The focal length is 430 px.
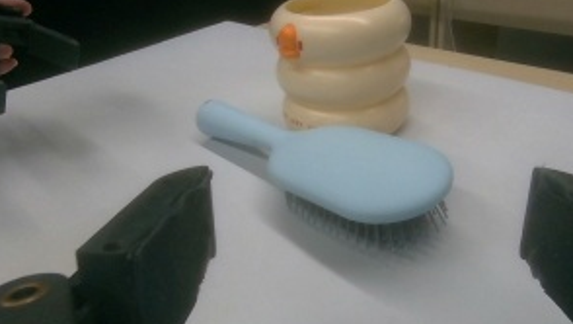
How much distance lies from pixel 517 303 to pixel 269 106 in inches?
11.26

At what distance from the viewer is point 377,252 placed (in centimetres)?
22.7

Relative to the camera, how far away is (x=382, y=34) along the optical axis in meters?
0.28

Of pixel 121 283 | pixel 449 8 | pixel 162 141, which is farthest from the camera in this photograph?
pixel 449 8

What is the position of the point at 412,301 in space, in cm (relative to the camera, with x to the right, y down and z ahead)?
(6.0, 6.6, 19.6)

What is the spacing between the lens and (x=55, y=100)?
0.49 metres

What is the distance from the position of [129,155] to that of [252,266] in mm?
182

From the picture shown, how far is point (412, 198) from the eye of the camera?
213 mm

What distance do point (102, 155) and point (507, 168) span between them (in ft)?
1.04

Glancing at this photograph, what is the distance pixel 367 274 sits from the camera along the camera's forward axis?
0.706 feet

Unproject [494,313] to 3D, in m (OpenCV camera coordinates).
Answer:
(0.094, 0.069, 0.183)

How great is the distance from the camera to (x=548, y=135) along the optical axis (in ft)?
0.99

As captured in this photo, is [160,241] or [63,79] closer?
[160,241]

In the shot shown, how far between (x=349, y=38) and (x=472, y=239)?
5.77 inches

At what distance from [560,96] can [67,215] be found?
0.40 metres

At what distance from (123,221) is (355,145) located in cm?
19.0

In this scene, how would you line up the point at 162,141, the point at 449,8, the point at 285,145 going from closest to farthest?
the point at 285,145
the point at 162,141
the point at 449,8

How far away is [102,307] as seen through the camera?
0.07 meters

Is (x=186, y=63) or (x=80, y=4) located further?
(x=80, y=4)

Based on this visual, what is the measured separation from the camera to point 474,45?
199.0cm

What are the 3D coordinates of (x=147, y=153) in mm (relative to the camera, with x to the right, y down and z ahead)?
(-113, -7, 362)

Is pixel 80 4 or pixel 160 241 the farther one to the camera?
pixel 80 4

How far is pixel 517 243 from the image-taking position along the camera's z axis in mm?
217
